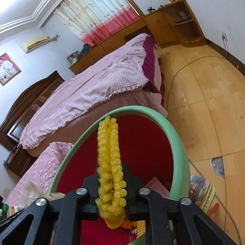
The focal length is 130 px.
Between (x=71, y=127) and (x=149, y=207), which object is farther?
(x=71, y=127)

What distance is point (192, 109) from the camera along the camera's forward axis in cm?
93.3

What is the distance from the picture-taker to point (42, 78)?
8.310ft

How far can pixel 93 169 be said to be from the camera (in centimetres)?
28.4

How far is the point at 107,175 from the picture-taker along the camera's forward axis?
3.33 inches

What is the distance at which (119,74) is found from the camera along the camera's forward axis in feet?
2.278

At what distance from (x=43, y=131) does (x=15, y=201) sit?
3.076 ft

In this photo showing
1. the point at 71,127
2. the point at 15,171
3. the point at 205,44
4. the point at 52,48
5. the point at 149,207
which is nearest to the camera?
the point at 149,207

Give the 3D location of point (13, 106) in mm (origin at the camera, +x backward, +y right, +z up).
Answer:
(-1820, -1953, 325)

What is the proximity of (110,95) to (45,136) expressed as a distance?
847mm

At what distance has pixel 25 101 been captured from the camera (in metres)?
2.045

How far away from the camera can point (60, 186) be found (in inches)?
8.89

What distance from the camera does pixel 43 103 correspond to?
2298mm

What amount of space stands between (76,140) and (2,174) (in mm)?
1735

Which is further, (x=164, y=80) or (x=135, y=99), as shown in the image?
(x=164, y=80)

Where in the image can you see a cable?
[219,200]

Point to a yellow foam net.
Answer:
(109, 162)

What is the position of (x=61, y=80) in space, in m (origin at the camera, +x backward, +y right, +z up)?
(-2.862, -1.424, 1.018)

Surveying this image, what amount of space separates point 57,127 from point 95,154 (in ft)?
2.776
